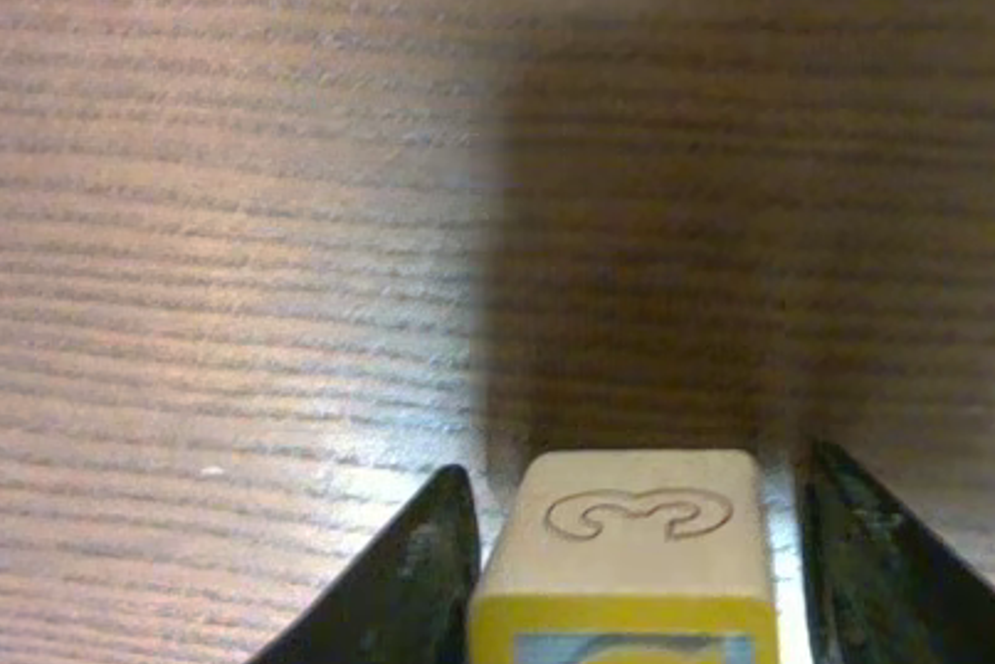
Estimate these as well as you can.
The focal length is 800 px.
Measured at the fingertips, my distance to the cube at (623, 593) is 24 mm.
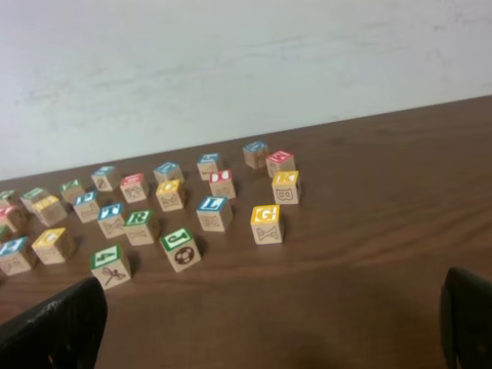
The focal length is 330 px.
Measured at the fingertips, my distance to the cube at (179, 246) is 263 mm.
